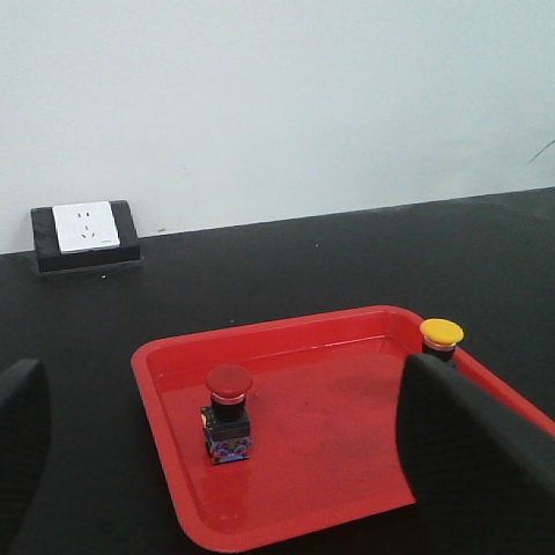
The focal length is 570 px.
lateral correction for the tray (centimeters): right by 8.2
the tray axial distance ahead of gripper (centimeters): 27.7
